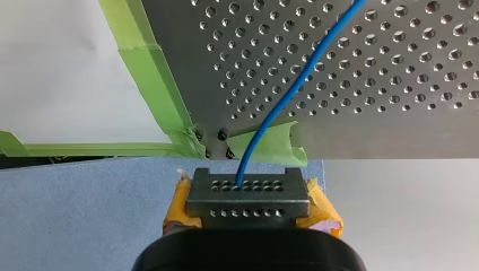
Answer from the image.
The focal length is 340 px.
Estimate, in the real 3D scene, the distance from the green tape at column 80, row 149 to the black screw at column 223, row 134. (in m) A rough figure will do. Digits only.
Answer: 0.22
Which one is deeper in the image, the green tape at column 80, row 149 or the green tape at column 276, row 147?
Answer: green tape at column 80, row 149
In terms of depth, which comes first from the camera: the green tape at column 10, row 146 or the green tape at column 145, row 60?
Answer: green tape at column 145, row 60
